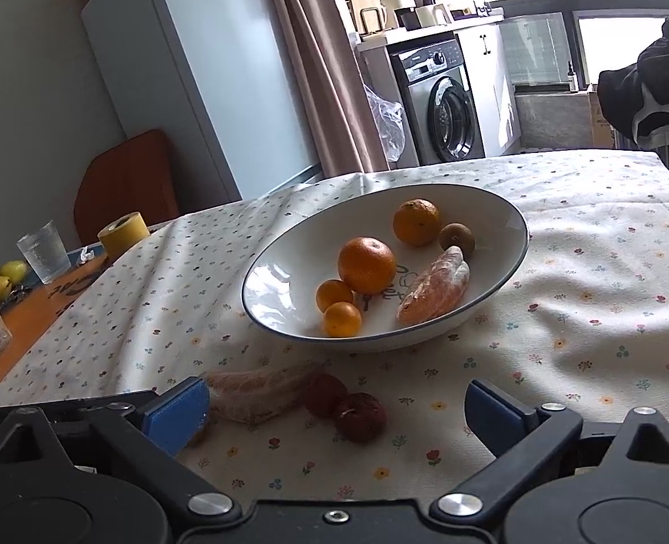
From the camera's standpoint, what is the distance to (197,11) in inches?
36.35

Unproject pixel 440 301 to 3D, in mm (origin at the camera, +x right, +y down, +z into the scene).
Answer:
(64, 18, 253)

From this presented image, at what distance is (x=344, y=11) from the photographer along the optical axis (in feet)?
4.023

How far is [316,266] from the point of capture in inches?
13.92

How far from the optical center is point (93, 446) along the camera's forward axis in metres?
0.076

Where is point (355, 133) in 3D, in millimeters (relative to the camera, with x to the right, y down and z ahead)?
(67, -445, 1316)

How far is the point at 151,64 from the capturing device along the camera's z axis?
3.335ft

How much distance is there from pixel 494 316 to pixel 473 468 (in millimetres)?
110

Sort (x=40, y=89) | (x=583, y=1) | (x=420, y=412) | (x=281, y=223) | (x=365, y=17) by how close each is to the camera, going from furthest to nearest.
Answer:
1. (x=583, y=1)
2. (x=365, y=17)
3. (x=40, y=89)
4. (x=281, y=223)
5. (x=420, y=412)

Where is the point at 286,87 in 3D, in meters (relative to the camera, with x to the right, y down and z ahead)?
(-0.143, -0.553, 1.186)

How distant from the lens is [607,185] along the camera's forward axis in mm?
346

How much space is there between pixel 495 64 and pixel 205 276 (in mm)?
2412

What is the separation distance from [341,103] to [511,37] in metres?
1.858

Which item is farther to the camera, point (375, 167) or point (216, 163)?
point (375, 167)

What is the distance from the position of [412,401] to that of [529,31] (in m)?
2.858

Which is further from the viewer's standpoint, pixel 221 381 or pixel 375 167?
pixel 375 167

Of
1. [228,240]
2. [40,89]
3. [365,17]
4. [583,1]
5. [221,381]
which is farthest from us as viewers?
[583,1]

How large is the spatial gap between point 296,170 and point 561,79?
2.111 metres

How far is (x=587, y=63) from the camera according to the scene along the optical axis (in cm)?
207.7

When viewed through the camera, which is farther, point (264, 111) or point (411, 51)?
point (411, 51)

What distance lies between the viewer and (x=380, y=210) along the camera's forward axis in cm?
37.3

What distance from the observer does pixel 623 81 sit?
845 mm

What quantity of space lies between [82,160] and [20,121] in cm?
27.4
